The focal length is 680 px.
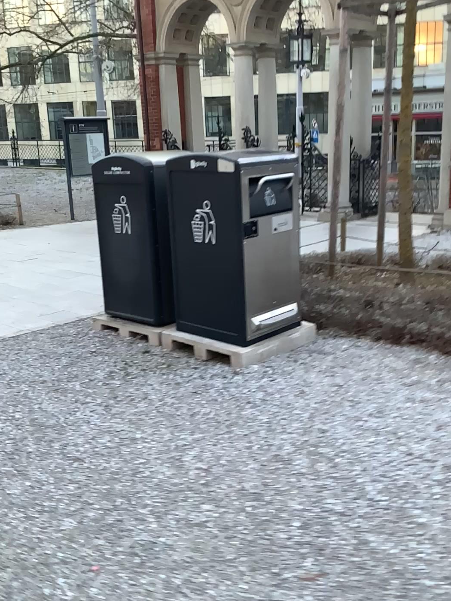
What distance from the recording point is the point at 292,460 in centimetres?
321

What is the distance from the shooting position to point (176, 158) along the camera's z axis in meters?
4.66

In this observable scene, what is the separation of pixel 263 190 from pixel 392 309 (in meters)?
1.26

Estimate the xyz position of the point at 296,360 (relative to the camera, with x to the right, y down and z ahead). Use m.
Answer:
(0.47, 0.40, 4.50)

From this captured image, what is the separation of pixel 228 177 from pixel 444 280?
177cm

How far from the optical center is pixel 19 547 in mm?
2618

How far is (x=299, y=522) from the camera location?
2.70 m

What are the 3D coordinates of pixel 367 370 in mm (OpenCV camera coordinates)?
(891, 441, 4288)

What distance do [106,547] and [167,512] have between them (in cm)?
31

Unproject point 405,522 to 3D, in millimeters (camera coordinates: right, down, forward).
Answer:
(699, 859, 2658)

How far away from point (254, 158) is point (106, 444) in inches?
79.7

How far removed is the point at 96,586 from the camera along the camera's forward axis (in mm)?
2380

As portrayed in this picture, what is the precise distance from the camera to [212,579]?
238 cm

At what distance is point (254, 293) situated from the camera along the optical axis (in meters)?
4.47

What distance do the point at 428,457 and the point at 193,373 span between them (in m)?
1.70

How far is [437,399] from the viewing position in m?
3.82

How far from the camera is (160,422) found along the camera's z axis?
12.1 ft
